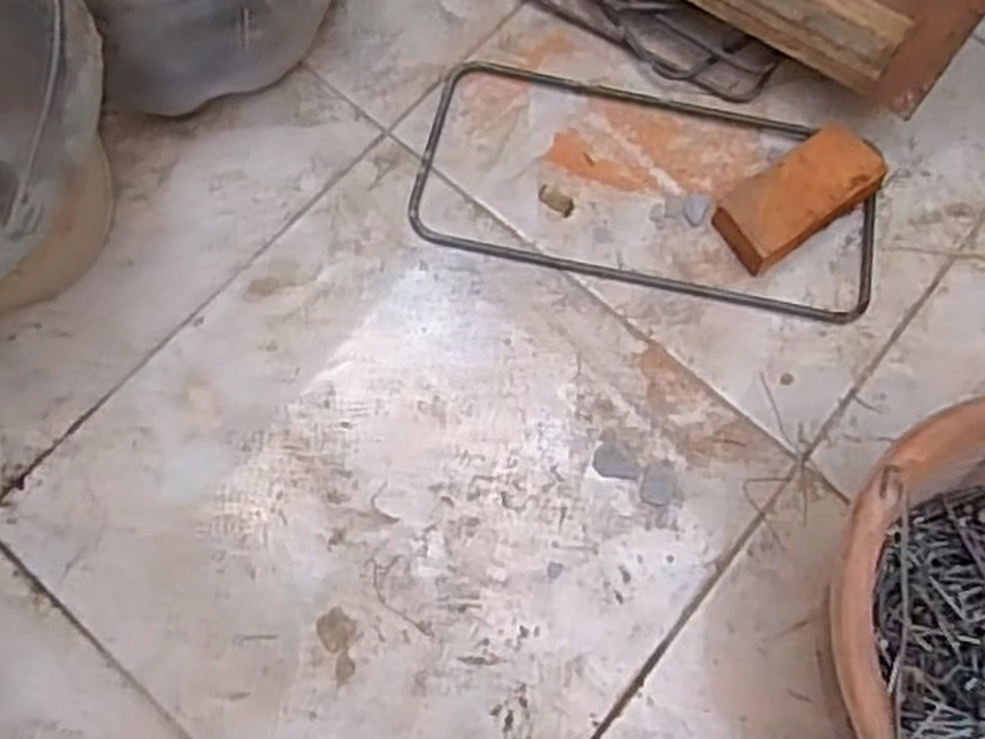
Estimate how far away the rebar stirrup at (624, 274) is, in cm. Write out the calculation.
Edges: (423, 147), (875, 236)
Physical span: about 36.3 cm
Apparent span = sqrt((875 - 423)^2 + (236 - 147)^2) = 461 px
Focal length: about 960 px
Distance from the camera = focal length * physical span / apparent span = 960 * 36.3 / 461 = 75.6 cm
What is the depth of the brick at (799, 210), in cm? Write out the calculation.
Edges: (727, 245), (870, 144)
Physical span: about 13.3 cm
Apparent span = sqrt((870 - 727)^2 + (245 - 144)^2) = 175 px
Distance from the camera = focal length * physical span / apparent span = 960 * 13.3 / 175 = 73.0 cm
